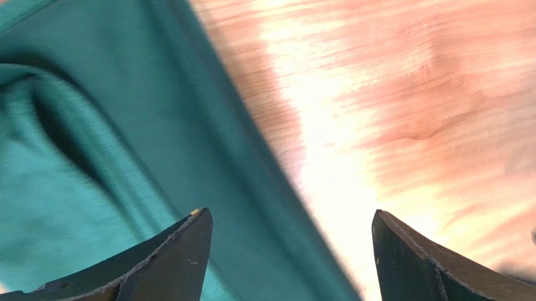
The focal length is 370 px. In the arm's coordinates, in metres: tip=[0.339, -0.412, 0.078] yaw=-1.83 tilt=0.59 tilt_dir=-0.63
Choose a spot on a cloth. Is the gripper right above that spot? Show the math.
Cloth: at (97, 136)
Spot straight below the gripper: (267, 171)
Error right in the picture ≈ -0.085 m
Error up in the picture ≈ 0.024 m
Picture right, in the arm's axes = (cos(yaw), sin(yaw)) = (cos(-1.83), sin(-1.83)) = (-0.256, -0.967)
Picture up, in the arm's axes = (-sin(yaw), cos(yaw)) = (0.967, -0.256)
Move = error right × picture right + error up × picture up = -0.085 × (-0.256, -0.967) + 0.024 × (0.967, -0.256) = (0.045, 0.076) m
Goal = tip + move = (0.339, -0.412) + (0.045, 0.076) = (0.384, -0.336) m
Length of the move = √(0.045² + 0.076²) = 0.088 m
Lined up (within 0.02 m)? 0.088 ≥ 0.02, so no
